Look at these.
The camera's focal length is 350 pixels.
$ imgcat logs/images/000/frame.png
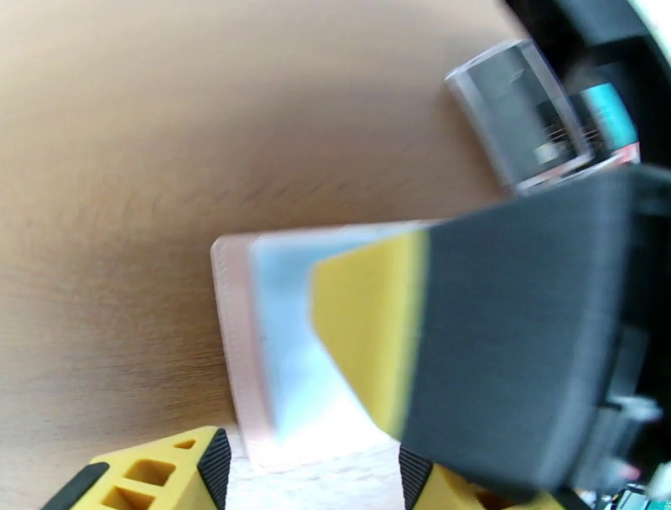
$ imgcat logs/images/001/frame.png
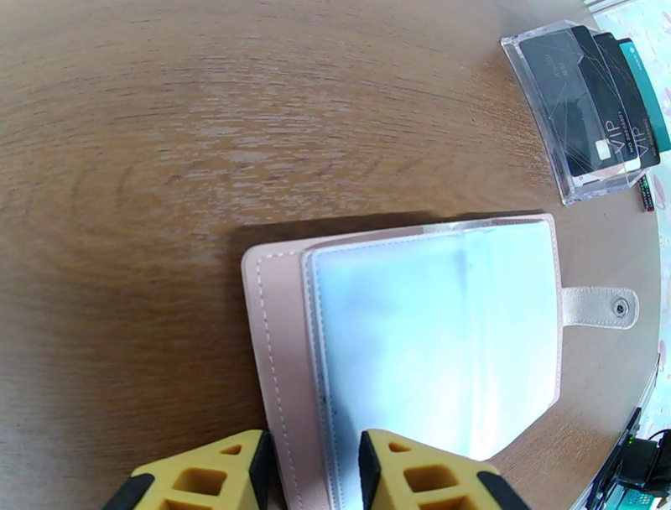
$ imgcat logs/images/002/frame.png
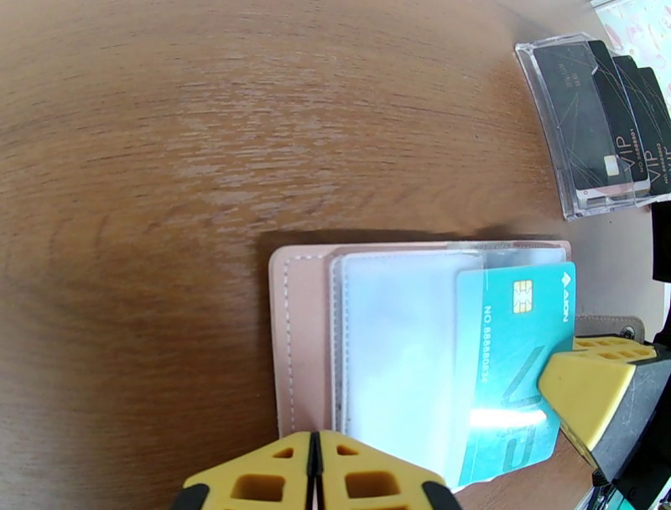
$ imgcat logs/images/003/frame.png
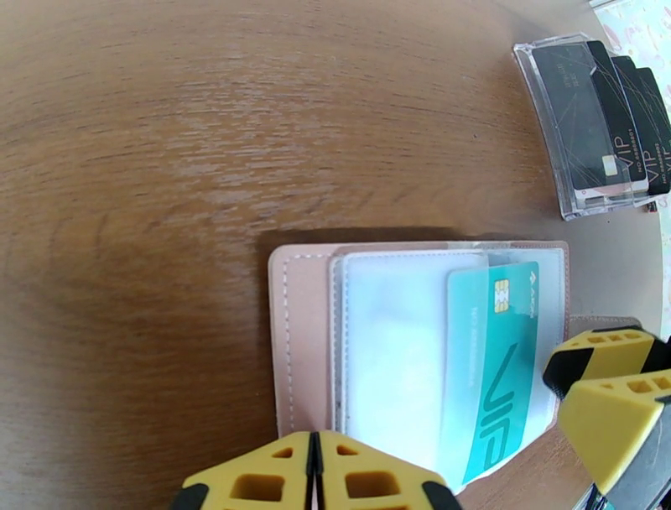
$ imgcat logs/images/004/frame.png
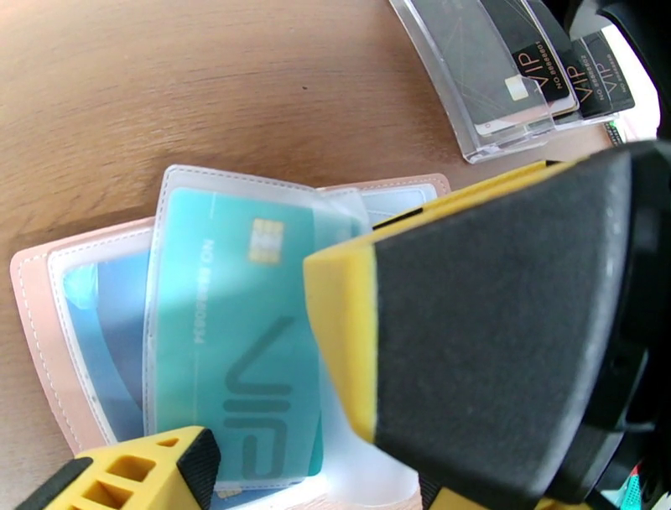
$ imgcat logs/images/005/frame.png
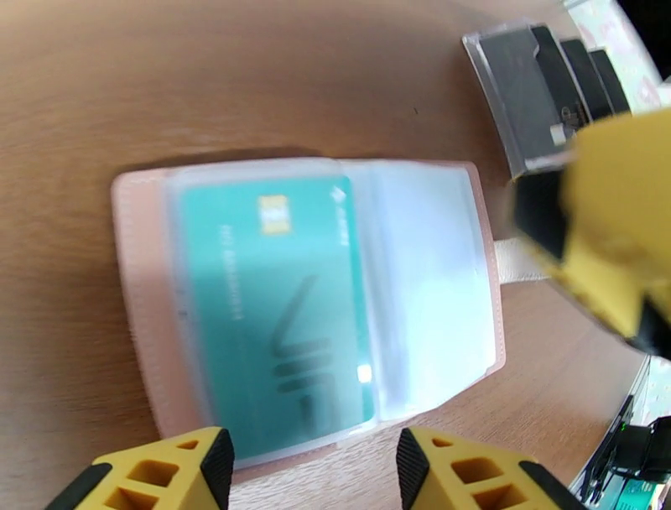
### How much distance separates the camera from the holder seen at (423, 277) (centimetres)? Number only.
13.3

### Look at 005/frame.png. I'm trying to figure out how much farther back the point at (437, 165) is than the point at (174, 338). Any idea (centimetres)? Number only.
5.2

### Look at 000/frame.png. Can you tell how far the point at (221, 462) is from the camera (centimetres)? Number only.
8.3

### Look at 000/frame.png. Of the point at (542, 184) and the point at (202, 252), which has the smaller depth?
point at (202, 252)

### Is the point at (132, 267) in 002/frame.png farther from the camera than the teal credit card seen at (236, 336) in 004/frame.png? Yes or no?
no

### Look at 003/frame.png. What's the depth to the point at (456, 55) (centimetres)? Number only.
12.0

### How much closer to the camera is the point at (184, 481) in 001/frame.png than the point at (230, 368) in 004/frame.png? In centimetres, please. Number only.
3.0

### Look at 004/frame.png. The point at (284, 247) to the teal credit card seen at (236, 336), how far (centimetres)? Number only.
2.8

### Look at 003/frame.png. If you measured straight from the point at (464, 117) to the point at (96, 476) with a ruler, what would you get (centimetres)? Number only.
17.0

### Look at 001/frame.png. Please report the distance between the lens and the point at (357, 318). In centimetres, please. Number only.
9.4

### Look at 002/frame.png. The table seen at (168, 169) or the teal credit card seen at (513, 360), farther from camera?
teal credit card

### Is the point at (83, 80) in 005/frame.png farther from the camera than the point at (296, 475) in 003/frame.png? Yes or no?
yes

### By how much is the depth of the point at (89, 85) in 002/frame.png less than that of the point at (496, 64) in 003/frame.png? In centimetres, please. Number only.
6.6

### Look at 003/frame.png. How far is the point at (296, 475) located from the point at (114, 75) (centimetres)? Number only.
10.7

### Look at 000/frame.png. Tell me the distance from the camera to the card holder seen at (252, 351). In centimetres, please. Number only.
14.2

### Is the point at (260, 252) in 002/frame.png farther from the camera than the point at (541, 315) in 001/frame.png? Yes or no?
no

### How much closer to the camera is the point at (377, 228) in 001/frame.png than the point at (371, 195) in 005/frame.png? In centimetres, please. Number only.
2.1

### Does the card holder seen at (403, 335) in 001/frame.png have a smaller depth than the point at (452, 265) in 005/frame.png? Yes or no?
yes

